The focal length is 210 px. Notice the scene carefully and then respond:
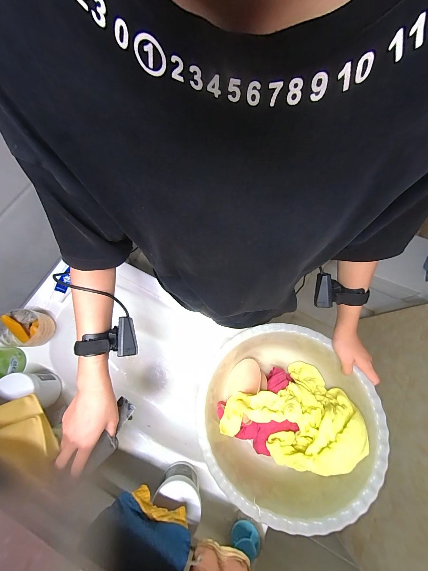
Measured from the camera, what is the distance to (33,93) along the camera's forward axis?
15.9cm

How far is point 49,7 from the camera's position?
0.128 meters

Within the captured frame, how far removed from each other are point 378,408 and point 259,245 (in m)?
0.444

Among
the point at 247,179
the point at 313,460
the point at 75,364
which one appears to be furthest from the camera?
the point at 75,364

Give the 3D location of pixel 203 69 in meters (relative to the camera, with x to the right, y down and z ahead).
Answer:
(-0.006, -0.130, 0.129)

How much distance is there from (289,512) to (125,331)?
44.5 centimetres

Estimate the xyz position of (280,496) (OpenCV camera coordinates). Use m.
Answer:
(0.134, 0.423, 0.430)

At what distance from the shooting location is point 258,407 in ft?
1.545

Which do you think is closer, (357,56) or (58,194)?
(357,56)

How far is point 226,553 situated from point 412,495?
68.1 cm

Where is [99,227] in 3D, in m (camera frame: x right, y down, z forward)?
(-0.155, -0.078, 0.290)

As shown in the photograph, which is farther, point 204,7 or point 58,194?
point 58,194

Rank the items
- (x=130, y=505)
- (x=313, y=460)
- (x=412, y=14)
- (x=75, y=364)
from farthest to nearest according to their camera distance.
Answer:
(x=75, y=364) > (x=313, y=460) > (x=130, y=505) > (x=412, y=14)

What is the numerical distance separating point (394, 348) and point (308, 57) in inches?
48.46

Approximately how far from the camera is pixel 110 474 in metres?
0.471

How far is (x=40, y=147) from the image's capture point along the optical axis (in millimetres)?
192

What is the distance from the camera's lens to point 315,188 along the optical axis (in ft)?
0.556

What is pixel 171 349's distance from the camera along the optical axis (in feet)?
2.261

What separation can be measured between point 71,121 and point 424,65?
0.234 m

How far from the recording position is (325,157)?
0.494 feet

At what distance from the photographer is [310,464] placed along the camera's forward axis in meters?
0.413

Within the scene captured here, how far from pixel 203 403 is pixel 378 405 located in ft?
1.157

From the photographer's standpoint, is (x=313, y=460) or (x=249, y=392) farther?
(x=249, y=392)
